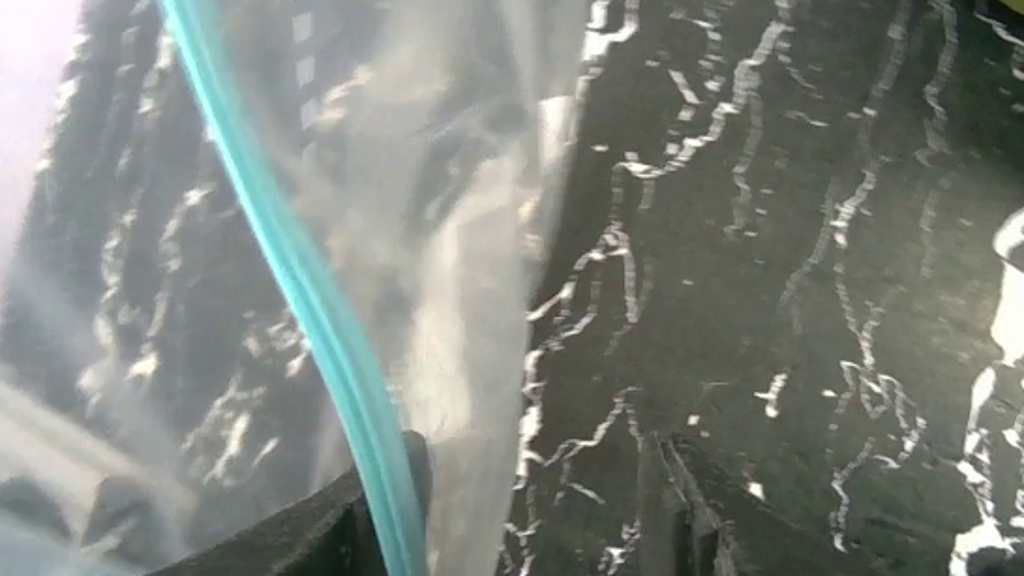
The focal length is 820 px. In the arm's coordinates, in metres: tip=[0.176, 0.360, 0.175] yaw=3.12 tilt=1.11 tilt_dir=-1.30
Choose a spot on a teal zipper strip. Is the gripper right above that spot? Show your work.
Teal zipper strip: at (385, 488)
Going straight down, the gripper lands at: (772, 461)
Error right in the image ~ -0.004 m
Error up in the image ~ -0.007 m
Image right, in the arm's axes = (cos(yaw), sin(yaw)) = (cos(3.12), sin(3.12)) = (-1.000, 0.022)
Image up, in the arm's axes = (-sin(yaw), cos(yaw)) = (-0.022, -1.000)
Move = error right * image right + error up * image up = -0.004 * (-1.000, 0.022) + (-0.007) * (-0.022, -1.000) = (0.004, 0.007) m
Goal = tip + move = (0.176, 0.360) + (0.004, 0.007) = (0.180, 0.367) m
Length of the move = sqrt(0.004**2 + 0.007**2) = 0.008 m
Lined up (within 0.02 m)? 0.008 < 0.02, so yes
